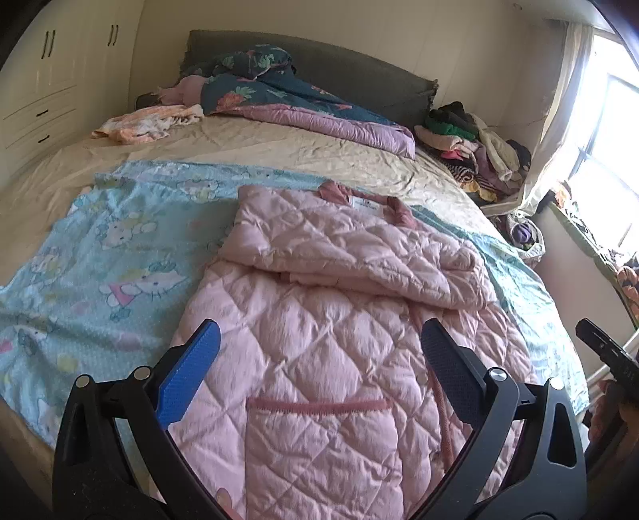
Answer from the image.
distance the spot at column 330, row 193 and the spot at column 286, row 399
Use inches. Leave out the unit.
16.4
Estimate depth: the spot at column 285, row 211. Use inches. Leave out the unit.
14.9
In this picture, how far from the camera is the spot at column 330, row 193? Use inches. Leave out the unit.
20.3
